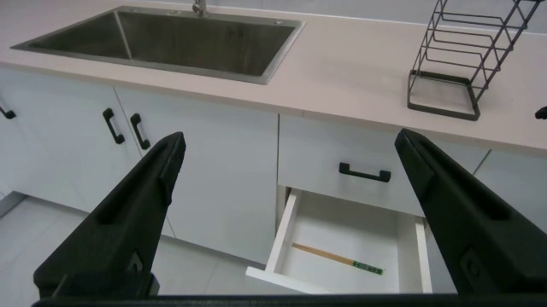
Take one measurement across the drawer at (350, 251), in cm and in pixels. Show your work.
Physical size ≈ 32.6 cm
Endpoints: (276, 235), (428, 269)
Size in pixels = √((428 − 276)² + (269 − 235)²) = 156 px
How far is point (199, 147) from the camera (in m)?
0.679
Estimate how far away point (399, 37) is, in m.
0.805
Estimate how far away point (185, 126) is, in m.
0.644
